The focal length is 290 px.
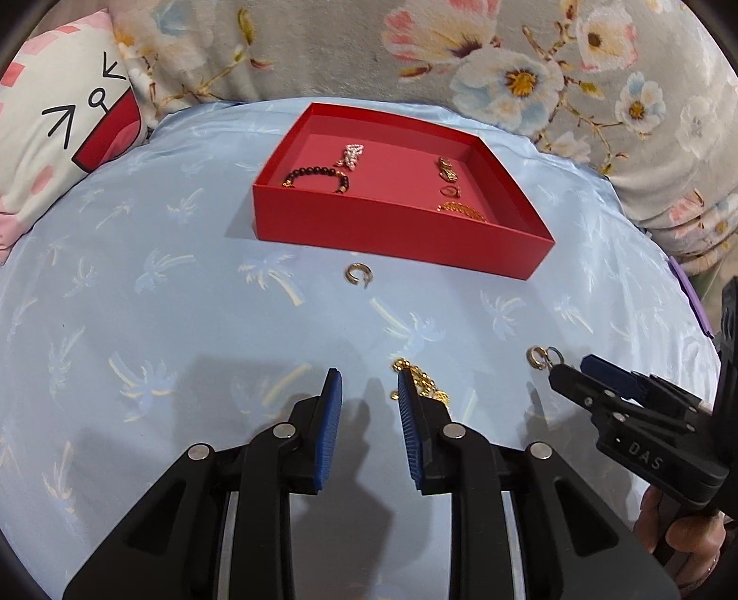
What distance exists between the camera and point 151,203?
21.7 cm

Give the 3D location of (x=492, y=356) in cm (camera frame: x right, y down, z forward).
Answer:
(8.3, 3.8, 18.1)

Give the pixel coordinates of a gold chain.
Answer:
(418,377)

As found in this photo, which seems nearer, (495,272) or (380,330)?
(380,330)

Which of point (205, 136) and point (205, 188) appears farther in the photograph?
point (205, 136)

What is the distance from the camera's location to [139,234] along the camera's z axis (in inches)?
7.45

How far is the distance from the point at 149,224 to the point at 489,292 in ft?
0.996

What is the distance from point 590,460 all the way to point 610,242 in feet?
1.325

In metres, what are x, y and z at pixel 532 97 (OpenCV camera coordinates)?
(0.311, -0.386, 0.382)

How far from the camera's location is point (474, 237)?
0.204m

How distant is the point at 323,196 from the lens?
0.179m

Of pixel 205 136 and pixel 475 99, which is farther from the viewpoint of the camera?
pixel 475 99

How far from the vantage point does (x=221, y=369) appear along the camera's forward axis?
14.1cm

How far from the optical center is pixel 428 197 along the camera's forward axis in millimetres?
293

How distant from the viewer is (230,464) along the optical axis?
67 mm

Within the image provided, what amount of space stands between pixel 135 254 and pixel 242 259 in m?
0.101

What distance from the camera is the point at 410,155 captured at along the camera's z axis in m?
0.356

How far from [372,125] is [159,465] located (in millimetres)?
420
